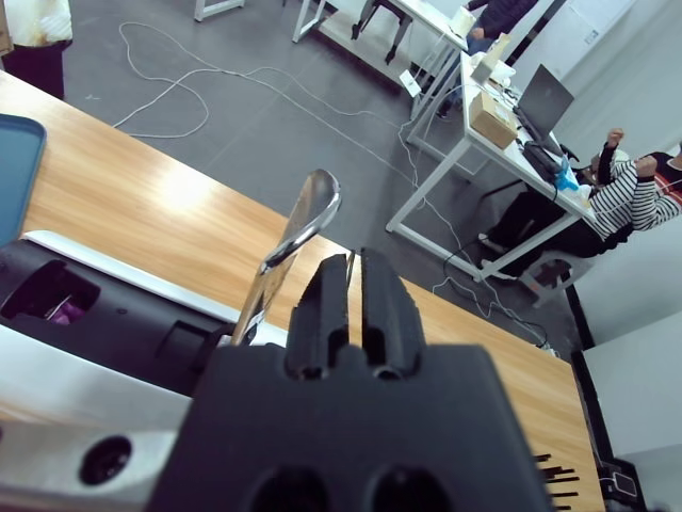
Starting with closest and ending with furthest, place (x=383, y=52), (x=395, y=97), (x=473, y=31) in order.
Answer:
(x=473, y=31)
(x=395, y=97)
(x=383, y=52)

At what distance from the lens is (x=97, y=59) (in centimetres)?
160.2

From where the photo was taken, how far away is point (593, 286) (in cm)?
250.2

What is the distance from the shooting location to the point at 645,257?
86.88 inches

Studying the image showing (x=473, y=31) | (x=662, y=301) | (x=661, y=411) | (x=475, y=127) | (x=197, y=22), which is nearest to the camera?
(x=475, y=127)

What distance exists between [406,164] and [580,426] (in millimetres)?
2188

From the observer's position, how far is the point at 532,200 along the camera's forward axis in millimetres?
2046

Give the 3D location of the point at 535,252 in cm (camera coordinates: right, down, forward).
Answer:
(120.7, -12.0, 205.4)

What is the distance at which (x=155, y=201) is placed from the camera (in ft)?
1.555

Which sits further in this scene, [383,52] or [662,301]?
[383,52]

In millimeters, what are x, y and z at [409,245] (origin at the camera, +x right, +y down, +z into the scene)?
(376, -156, 1980)

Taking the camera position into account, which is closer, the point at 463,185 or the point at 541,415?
the point at 541,415

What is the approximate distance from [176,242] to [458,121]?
3719mm

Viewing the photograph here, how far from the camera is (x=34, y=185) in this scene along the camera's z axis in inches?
15.80

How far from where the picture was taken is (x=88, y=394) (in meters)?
0.152

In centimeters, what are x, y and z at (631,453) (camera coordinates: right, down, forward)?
(144.7, 94.0, 157.1)

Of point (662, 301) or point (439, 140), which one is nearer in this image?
point (662, 301)

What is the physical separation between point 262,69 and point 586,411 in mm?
3108

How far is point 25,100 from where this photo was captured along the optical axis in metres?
0.454

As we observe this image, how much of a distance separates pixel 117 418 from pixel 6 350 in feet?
0.213

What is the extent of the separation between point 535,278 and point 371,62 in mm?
2571

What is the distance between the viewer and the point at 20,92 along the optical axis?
458mm

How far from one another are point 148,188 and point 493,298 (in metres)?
2.068
